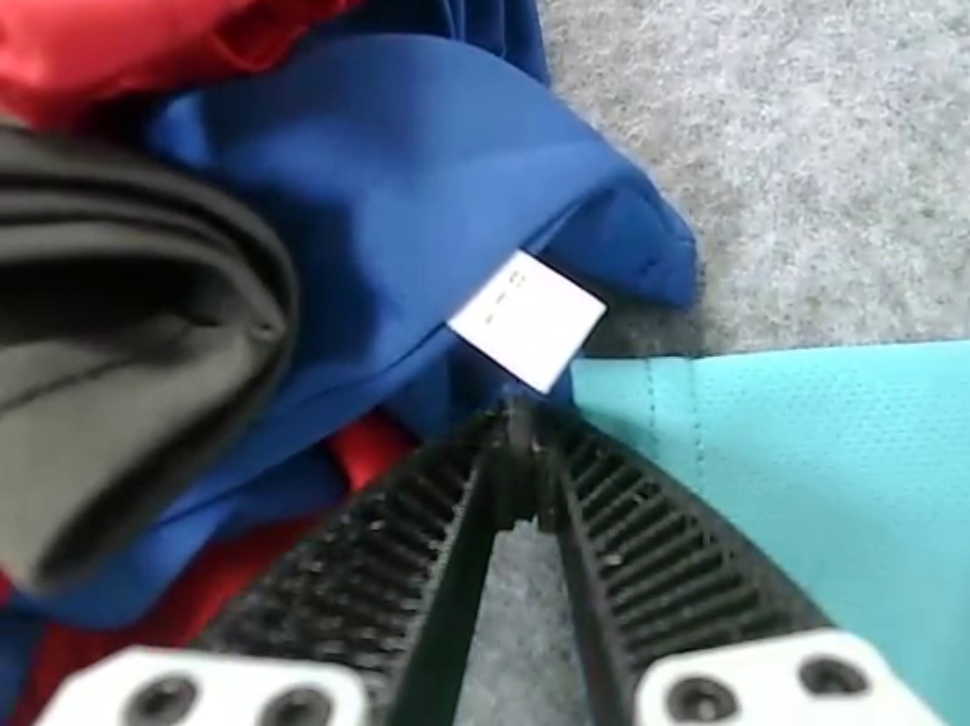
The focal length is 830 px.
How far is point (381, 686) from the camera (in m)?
0.074
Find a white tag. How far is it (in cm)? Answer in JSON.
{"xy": [532, 317], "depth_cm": 10.9}
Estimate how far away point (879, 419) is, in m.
0.128
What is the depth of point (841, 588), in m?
0.122
